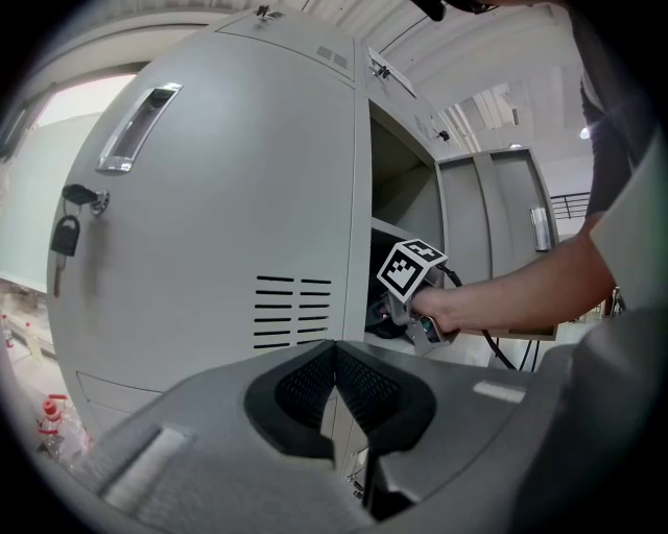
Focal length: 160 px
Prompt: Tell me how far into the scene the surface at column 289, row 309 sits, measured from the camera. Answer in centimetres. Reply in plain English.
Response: The distance from the camera to the surface at column 289, row 309 is 12.5 centimetres.

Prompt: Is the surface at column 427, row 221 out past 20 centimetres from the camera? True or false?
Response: true

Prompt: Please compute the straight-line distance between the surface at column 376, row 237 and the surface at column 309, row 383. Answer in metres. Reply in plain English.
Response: From the surface at column 376, row 237 to the surface at column 309, row 383 it is 0.291 metres.

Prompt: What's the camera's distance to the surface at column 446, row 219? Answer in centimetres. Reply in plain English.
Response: The surface at column 446, row 219 appears at a camera distance of 31.7 centimetres.

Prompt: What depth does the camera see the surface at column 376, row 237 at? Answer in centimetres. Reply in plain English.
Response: The estimated depth of the surface at column 376, row 237 from the camera is 31.8 centimetres.

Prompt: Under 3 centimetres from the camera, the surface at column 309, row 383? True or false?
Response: false

